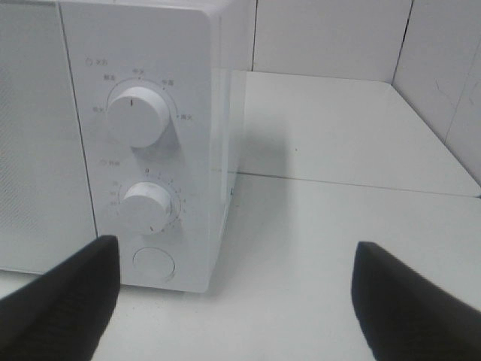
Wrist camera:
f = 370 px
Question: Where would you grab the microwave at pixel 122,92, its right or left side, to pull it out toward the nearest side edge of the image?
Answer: left

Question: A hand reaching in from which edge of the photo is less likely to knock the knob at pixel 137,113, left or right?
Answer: right

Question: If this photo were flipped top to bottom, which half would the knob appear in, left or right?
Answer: left

